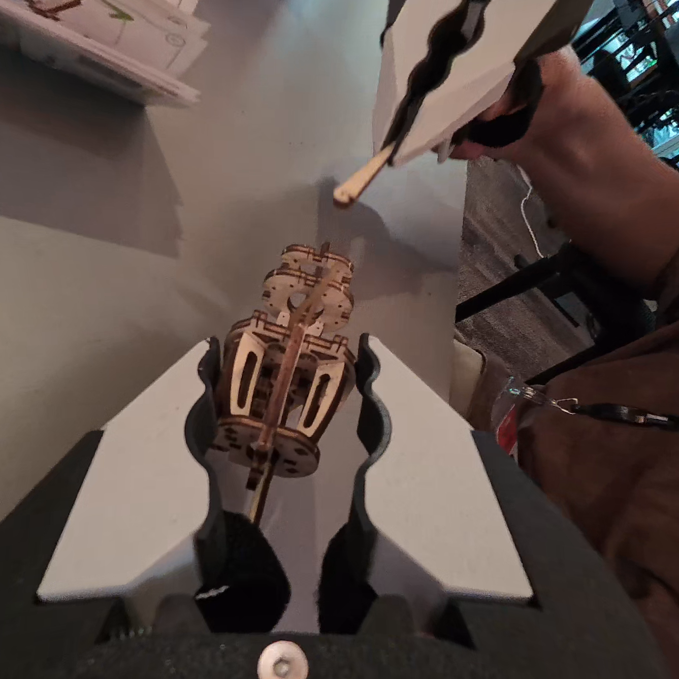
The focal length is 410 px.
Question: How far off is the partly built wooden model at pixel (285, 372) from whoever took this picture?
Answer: 11.6 centimeters

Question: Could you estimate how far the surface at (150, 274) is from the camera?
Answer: 18.1 centimeters

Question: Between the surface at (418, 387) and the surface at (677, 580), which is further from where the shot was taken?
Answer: the surface at (677, 580)

